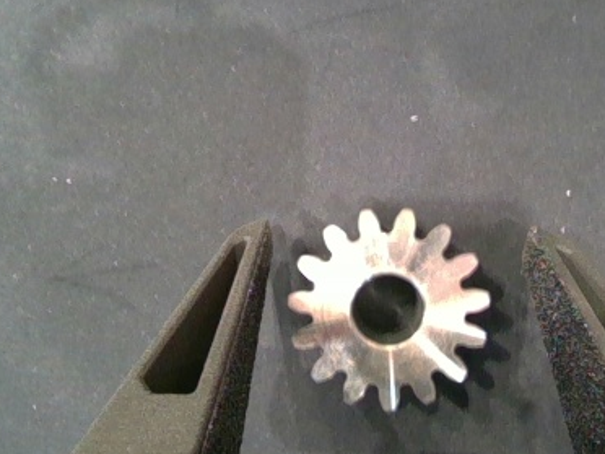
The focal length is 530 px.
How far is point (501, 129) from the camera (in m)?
0.135
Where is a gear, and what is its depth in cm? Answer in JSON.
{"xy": [387, 305], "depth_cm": 13.2}
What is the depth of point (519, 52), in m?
0.134
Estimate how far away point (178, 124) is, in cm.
13.6
